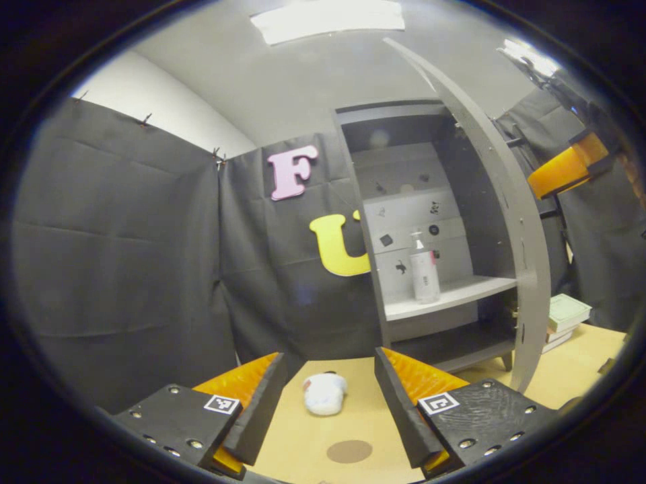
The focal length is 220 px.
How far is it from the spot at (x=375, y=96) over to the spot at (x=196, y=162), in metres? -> 2.449 metres.
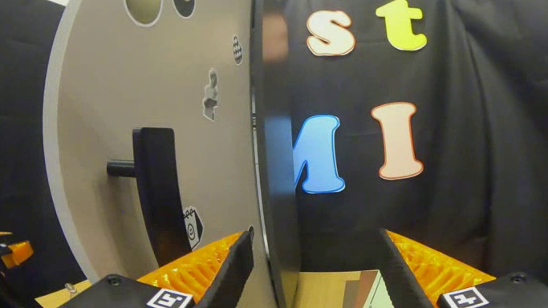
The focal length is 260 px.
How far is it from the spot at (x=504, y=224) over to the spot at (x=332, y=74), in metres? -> 0.841 metres.
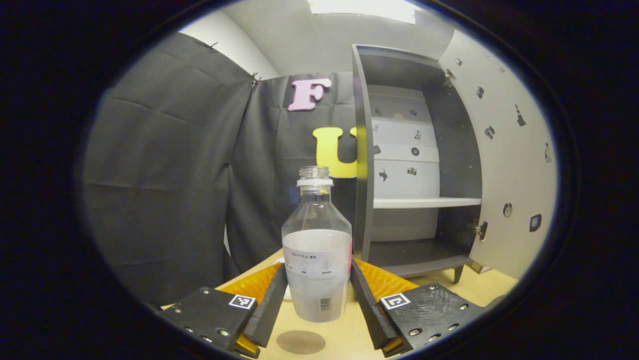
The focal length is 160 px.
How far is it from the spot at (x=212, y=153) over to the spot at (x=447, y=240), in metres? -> 1.392 metres.
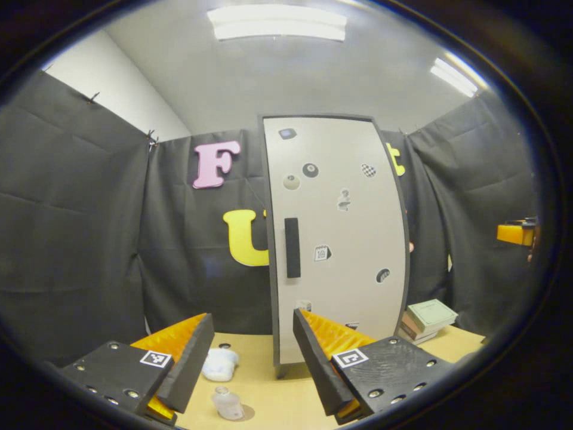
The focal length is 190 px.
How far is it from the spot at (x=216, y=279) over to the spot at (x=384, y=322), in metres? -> 0.876 metres.
